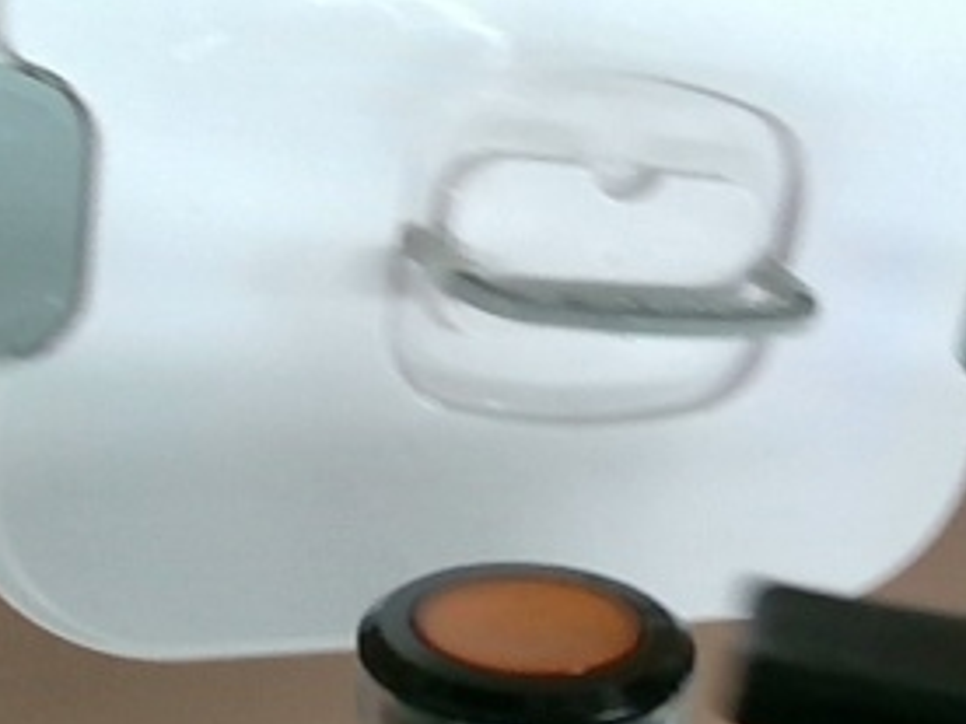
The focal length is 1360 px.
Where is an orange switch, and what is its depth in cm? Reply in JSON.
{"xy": [512, 638], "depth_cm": 14.1}
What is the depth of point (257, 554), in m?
0.352
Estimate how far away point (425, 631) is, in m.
0.141
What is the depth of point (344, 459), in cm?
35.4
